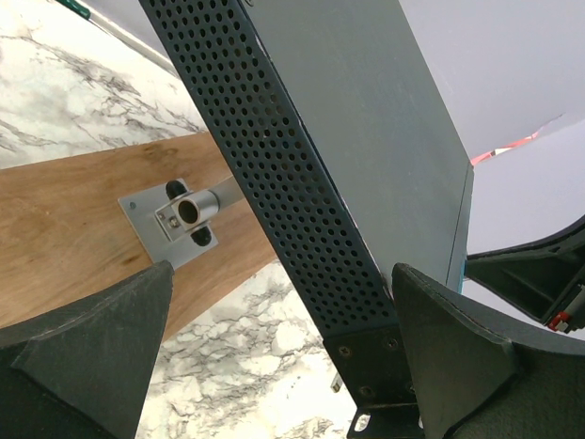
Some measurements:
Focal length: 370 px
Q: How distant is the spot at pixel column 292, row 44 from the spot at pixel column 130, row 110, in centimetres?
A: 39.6
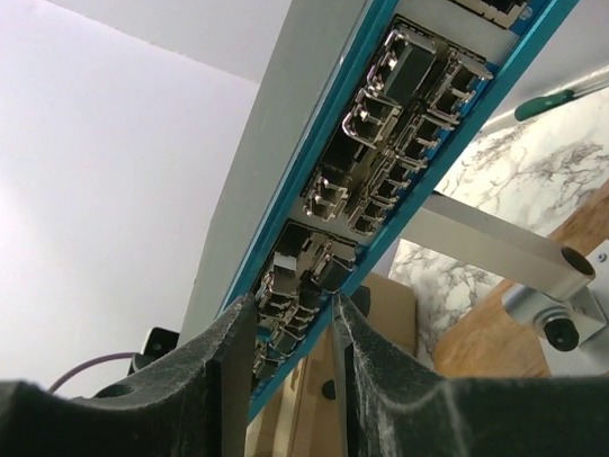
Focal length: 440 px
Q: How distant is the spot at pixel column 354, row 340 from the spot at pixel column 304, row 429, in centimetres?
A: 43.1
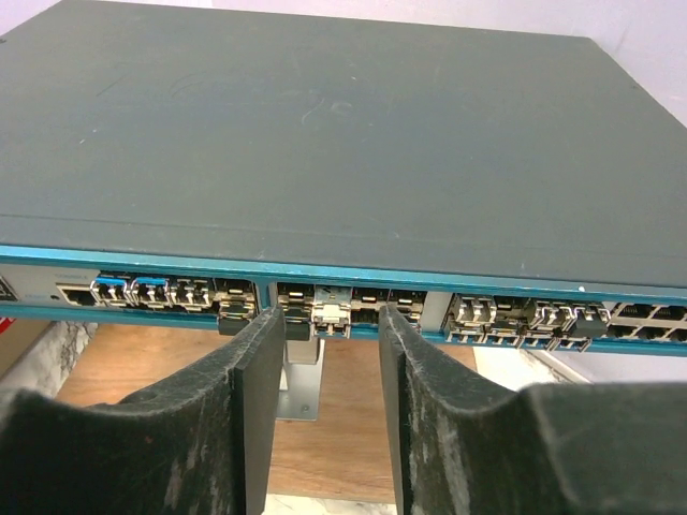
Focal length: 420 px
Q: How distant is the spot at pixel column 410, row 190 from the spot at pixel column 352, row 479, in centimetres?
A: 29.4
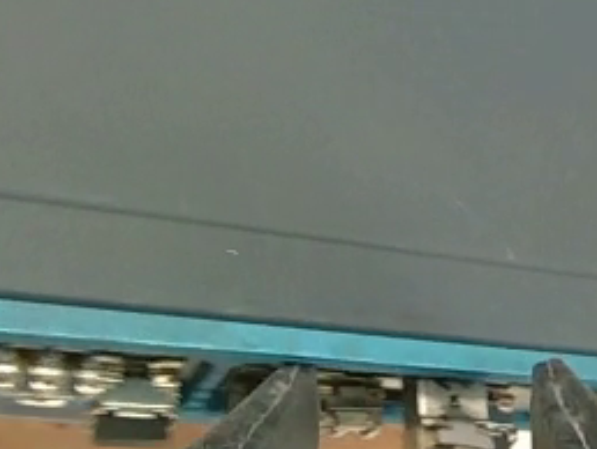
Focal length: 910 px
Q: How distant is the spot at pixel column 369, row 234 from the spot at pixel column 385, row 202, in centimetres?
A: 0.8
